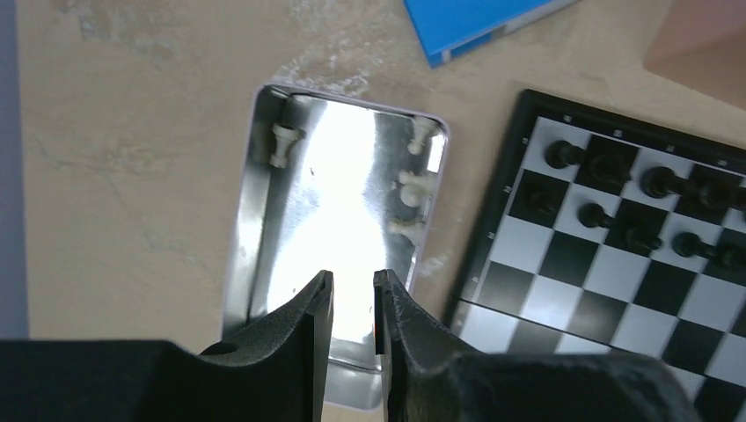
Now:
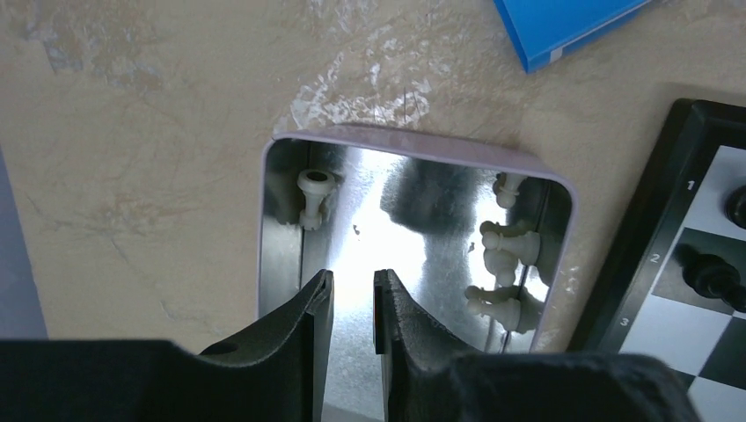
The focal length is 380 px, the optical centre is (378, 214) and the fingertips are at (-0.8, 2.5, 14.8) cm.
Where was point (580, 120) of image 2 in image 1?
[464, 101]
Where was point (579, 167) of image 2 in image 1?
[463, 132]
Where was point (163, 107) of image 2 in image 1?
[171, 73]
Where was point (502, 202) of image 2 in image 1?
[413, 150]
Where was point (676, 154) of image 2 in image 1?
[517, 122]
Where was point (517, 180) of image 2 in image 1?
[423, 134]
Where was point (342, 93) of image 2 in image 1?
[309, 73]
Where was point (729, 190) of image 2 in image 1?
[547, 144]
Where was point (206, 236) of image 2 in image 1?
[192, 176]
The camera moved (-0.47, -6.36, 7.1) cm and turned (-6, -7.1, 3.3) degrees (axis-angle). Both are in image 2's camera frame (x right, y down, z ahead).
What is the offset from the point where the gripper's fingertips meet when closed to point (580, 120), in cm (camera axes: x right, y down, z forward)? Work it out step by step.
Match in image 1: (464, 101)
Lens distortion: small
With the camera's turn undone = (464, 101) rotated by (6, 7.1, -3.3) degrees = (511, 44)
Shift in y = 44 - 120 = -76 px
Pixels from centre = 44 - 214 = -170 px
Depth = (focal length * move down - pixels from centre * move ahead) / shift = (380 * (-6.36) - (-170) * 7.1) / (-76) = (-2416.8 - (-1207)) / (-76) = -1209.8 / (-76) = 15.9 cm
Right of the camera = (x - centre x) * depth / focal length = (580 - 378) * 15.9 / 380 = 8.5 cm
Down from the camera = (y - centre y) * depth / focal length = (120 - 214) * 15.9 / 380 = -3.9 cm
Offset = (right, down, depth) - fingertips = (8.5, -3.9, 15.9) - (-0.8, 2.5, 14.8) = (9.3, -6.4, 1.1) cm
If I closed now, would that point be between the fingertips? no
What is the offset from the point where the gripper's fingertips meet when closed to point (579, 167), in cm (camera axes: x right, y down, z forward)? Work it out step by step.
Match in image 1: (463, 132)
Lens distortion: small
With the camera's turn undone = (463, 132) rotated by (6, 7.1, -3.3) degrees = (511, 79)
Shift in y = 79 - 167 = -88 px
Pixels from centre = 79 - 214 = -135 px
Depth = (focal length * move down - pixels from centre * move ahead) / shift = (380 * (-6.36) - (-135) * 7.1) / (-88) = (-2416.8 - (-958.5)) / (-88) = -1458.3 / (-88) = 16.6 cm
Right of the camera = (x - centre x) * depth / focal length = (579 - 378) * 16.6 / 380 = 8.8 cm
Down from the camera = (y - centre y) * depth / focal length = (167 - 214) * 16.6 / 380 = -2.1 cm
Offset = (right, down, depth) - fingertips = (8.8, -2.1, 16.6) - (-0.8, 2.5, 14.8) = (9.6, -4.6, 1.8) cm
If I closed now, would that point be between the fingertips? no
